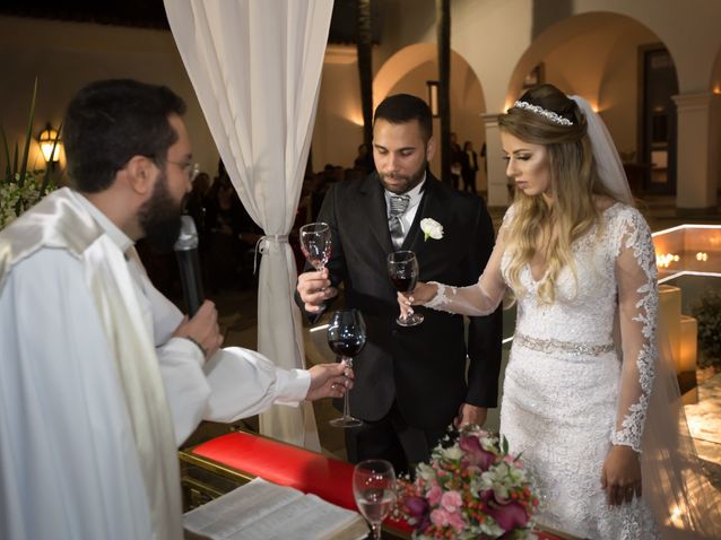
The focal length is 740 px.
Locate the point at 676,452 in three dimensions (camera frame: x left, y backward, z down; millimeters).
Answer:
(-1200, -2828, 694)

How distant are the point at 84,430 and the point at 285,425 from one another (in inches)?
86.0

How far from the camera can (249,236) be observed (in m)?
9.88

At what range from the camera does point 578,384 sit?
8.29 feet

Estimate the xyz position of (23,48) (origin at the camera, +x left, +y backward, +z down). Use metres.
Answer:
(5.93, -13.08, -3.90)

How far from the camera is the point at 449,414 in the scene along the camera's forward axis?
2906 mm

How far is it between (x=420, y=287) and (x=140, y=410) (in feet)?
4.37

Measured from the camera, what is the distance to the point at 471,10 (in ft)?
56.8

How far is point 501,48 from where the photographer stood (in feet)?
55.4

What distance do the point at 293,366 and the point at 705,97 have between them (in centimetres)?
1361

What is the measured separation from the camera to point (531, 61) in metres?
17.1

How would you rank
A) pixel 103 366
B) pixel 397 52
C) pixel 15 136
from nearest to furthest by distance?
pixel 103 366 → pixel 15 136 → pixel 397 52

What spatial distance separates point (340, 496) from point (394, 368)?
80 cm

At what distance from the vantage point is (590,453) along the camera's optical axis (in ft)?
8.12

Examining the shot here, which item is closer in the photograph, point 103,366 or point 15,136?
point 103,366

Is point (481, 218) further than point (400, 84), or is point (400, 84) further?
point (400, 84)

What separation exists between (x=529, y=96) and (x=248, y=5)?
155cm

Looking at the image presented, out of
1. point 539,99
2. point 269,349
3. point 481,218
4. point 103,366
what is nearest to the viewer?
point 103,366

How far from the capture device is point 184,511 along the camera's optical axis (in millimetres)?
2326

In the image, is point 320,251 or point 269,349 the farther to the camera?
point 269,349

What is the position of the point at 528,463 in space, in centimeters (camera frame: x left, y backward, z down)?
(-59, -261, 68)

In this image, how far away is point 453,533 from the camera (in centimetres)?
148

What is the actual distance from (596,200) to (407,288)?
28.0 inches
